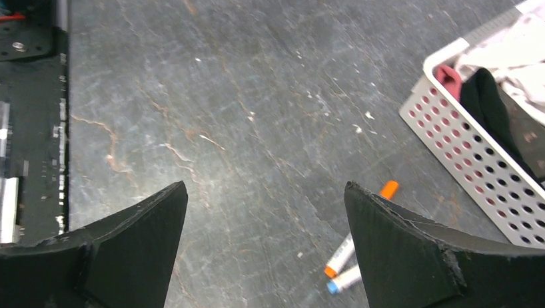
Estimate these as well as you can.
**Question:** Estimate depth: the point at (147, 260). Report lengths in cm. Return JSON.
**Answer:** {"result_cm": 10.0}

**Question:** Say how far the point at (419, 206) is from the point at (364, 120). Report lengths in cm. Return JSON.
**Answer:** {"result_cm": 11.5}

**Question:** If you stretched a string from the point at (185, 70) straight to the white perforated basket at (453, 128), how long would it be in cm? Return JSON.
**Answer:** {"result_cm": 31.0}

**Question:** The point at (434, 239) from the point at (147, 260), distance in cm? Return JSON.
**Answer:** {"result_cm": 9.1}

